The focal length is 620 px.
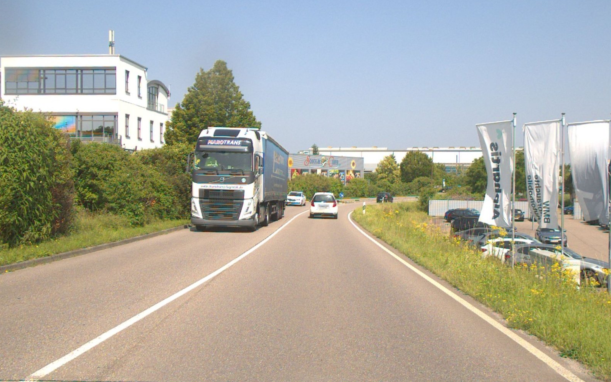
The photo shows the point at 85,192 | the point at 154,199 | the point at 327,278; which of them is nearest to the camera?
the point at 327,278

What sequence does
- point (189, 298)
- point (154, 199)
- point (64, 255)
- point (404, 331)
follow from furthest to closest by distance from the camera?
point (154, 199) > point (64, 255) > point (189, 298) > point (404, 331)

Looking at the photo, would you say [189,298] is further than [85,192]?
No

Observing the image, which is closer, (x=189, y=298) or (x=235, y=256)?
(x=189, y=298)

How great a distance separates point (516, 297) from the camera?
8139mm

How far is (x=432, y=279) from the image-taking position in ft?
36.8

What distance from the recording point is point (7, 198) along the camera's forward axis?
1365cm

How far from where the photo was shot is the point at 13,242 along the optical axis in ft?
47.1

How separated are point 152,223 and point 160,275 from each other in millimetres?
13290

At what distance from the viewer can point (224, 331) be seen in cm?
689

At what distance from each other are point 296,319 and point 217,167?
18198 millimetres

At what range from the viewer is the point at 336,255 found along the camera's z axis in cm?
1550

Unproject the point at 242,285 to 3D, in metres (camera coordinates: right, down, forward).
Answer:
(-1.03, 1.48, 10.23)

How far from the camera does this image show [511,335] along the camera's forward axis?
6.69 metres

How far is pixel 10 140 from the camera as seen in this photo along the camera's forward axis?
14.3 meters

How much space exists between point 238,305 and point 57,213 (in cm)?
971

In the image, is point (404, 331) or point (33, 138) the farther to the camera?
point (33, 138)

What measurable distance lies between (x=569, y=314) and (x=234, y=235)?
53.6 feet

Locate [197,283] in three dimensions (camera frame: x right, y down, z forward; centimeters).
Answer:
(-181, 149, 1049)

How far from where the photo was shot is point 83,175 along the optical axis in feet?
75.5

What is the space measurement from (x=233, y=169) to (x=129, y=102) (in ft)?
139

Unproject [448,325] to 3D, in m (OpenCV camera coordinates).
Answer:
(1.68, 1.50, 7.22)

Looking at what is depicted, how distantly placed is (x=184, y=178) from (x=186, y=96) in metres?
20.0
